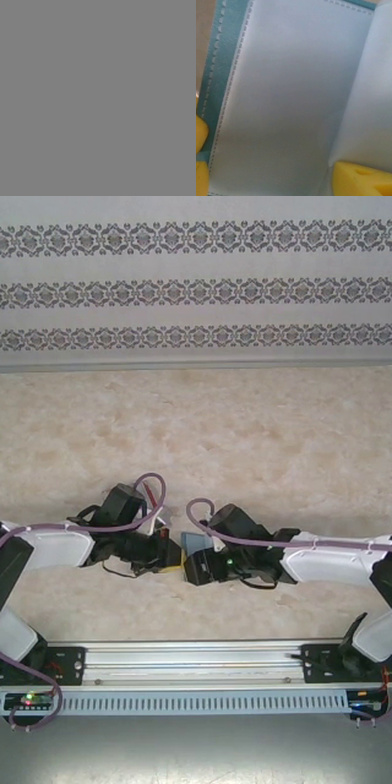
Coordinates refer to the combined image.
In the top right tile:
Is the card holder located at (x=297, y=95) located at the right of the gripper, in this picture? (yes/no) yes
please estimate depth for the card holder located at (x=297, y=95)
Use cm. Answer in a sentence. The card holder located at (x=297, y=95) appears at a camera distance of 8.7 cm.
